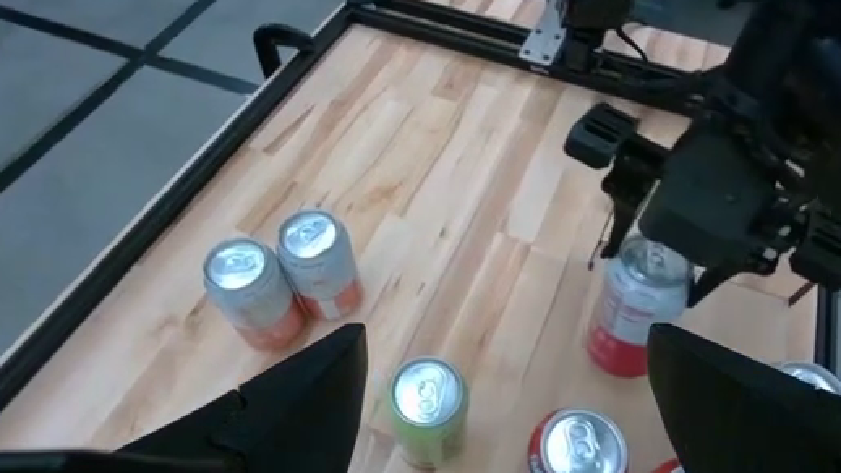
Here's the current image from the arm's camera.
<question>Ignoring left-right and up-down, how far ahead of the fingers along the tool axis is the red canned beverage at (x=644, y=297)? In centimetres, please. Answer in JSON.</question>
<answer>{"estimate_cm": 24.4}</answer>
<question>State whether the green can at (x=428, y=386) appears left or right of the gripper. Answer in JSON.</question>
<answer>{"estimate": "left"}</answer>
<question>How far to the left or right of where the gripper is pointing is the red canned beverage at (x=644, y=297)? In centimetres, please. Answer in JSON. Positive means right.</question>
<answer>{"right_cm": 11.9}</answer>
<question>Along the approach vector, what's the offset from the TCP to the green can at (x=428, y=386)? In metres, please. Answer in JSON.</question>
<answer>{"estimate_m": 0.239}</answer>
